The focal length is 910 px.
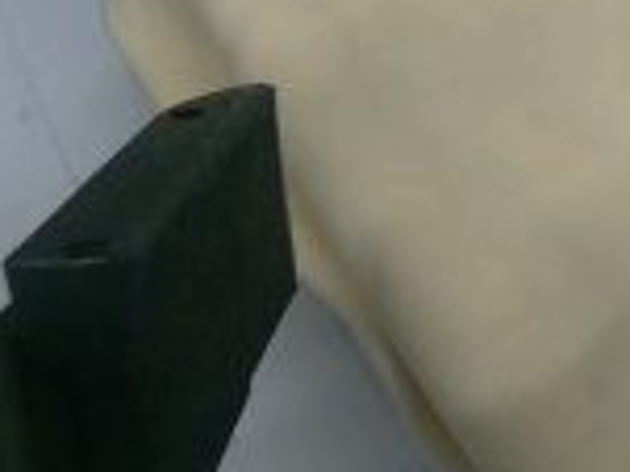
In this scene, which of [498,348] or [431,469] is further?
[431,469]

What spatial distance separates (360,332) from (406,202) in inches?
0.79

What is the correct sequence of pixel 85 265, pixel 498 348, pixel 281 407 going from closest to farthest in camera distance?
pixel 85 265, pixel 498 348, pixel 281 407

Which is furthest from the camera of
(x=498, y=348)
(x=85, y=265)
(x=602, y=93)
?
(x=602, y=93)

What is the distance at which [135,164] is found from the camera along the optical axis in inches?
3.69

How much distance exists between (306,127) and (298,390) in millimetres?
55

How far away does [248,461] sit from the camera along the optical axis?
0.158 metres

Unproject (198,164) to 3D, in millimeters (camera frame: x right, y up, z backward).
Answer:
(-10, 7, -91)

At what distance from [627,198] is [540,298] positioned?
0.092 ft

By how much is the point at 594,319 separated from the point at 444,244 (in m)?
0.022

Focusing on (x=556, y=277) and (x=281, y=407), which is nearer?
(x=556, y=277)

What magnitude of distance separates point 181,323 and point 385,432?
0.078 metres

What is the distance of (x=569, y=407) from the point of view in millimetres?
105

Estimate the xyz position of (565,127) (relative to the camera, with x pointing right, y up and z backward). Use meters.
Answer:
(0.038, 0.016, -0.132)

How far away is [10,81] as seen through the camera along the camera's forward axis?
0.614 feet

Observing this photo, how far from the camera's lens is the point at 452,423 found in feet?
0.375

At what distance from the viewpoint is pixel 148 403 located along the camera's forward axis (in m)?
0.082

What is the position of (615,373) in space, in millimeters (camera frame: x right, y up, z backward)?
(37, -17, -108)

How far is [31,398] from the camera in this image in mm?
76

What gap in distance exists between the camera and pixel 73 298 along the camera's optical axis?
0.261 feet

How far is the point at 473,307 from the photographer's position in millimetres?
112

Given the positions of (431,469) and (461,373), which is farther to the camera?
(431,469)
